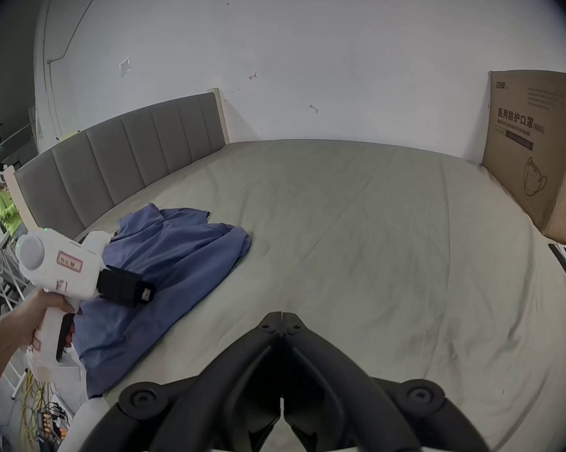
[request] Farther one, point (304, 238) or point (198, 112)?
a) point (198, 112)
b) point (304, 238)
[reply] a) point (198, 112)
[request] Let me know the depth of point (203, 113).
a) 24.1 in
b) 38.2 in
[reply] b) 38.2 in
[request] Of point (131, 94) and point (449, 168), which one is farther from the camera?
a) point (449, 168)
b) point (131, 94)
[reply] b) point (131, 94)
